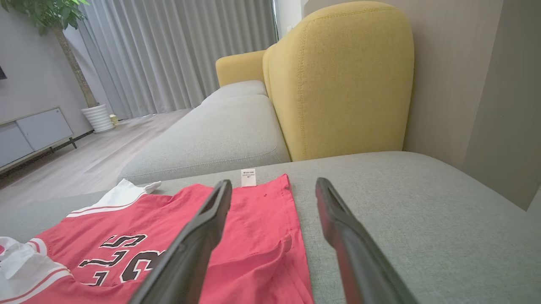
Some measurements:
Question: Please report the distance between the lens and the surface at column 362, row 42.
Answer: approximately 44.6 centimetres

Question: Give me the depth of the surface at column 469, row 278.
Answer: approximately 18.8 centimetres

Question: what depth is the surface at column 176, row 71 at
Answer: approximately 335.3 centimetres

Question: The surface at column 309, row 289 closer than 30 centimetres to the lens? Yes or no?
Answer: yes

